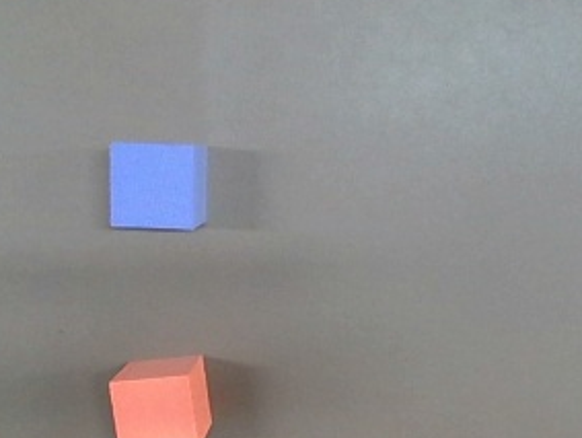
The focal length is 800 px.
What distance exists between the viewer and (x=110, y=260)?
65.2 centimetres

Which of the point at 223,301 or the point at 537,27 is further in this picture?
the point at 223,301

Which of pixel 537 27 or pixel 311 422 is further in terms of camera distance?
pixel 311 422

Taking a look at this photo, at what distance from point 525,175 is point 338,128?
5.91 inches

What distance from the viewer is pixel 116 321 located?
65.7 centimetres

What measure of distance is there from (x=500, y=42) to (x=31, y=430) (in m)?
0.497

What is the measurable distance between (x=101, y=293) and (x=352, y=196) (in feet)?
0.719

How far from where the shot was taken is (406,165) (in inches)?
24.61

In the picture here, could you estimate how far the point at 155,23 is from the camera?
2.066 ft

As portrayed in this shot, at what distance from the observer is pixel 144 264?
2.133ft

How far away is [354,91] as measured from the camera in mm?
623

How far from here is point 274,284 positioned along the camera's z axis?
2.111 ft

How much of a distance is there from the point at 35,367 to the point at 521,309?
1.325 ft

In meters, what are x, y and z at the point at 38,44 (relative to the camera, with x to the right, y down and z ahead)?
(-0.194, -0.133, 0.639)

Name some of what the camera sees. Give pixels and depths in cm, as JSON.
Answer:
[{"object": "purple block", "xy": [159, 186], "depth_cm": 58.1}, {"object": "orange block", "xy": [159, 404], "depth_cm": 59.6}]

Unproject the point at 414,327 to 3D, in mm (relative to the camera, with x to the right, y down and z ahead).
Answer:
(100, 89, 638)

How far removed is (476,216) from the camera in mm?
624
